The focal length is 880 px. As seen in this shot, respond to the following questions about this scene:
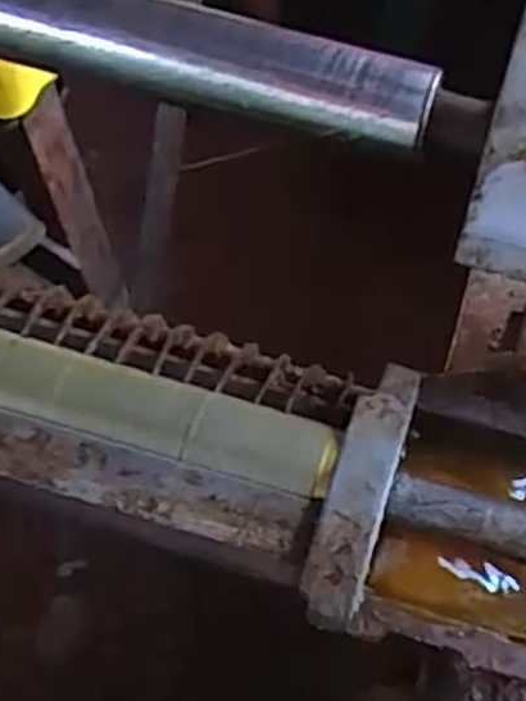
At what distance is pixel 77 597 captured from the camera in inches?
53.90

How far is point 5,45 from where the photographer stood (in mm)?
403

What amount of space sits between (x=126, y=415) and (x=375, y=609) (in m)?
0.124

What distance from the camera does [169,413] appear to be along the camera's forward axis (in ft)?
1.170

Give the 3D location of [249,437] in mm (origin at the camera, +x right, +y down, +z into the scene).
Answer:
(-4, 35, 349)

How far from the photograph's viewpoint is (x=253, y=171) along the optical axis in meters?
1.724

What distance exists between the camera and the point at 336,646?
116.3 centimetres

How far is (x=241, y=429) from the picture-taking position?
35.0cm

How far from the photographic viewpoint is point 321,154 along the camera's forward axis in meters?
1.604

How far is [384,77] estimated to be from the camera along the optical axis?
14.16 inches

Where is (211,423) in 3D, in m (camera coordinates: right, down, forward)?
(-0.019, 0.030, 0.350)

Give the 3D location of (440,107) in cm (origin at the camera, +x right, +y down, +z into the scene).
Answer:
(7.2, -9.6, 35.7)

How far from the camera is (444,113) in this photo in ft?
1.176
